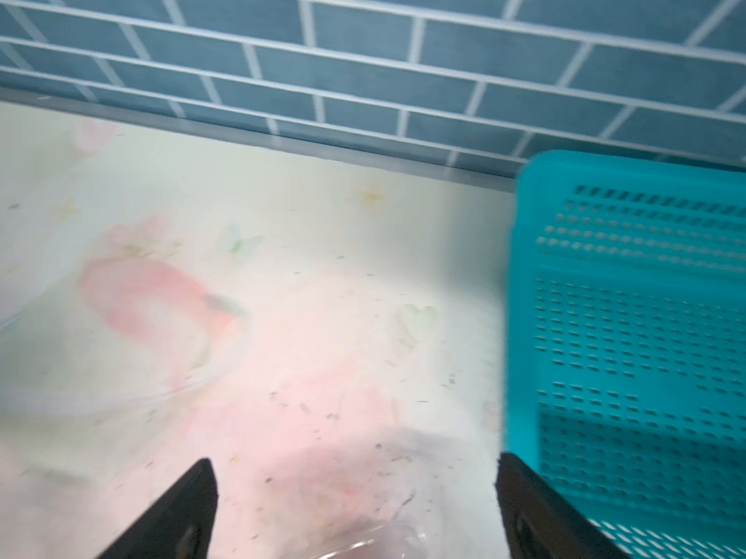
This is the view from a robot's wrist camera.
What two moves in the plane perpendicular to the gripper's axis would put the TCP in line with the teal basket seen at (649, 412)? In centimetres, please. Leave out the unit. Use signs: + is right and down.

[26.3, 12.5]

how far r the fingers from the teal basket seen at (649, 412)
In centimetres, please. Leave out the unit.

32.4

